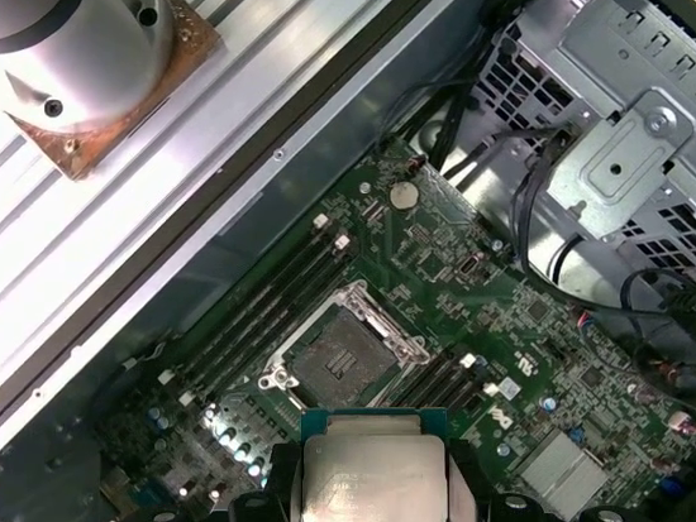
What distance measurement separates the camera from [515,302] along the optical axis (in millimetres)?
349

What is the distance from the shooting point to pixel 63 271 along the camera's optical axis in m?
0.371

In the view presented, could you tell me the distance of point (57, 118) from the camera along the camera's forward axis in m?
0.351

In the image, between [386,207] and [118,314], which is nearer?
[118,314]

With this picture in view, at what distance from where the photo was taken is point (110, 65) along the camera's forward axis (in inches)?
13.09

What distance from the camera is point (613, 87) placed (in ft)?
0.910

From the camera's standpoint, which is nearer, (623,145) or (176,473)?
(623,145)

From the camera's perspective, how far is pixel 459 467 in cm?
13.8

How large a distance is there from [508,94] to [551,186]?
0.307ft

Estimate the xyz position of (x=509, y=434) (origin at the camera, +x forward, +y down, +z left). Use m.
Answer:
(0.342, 0.119, -0.110)

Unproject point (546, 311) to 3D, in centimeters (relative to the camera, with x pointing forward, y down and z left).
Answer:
(34.8, 3.5, -13.7)

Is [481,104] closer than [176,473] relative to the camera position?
No

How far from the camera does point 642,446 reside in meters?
0.340

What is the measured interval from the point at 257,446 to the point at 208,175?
0.198m

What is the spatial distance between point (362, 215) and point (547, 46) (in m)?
0.153

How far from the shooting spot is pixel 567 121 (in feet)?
1.001

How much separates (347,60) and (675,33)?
0.657 feet

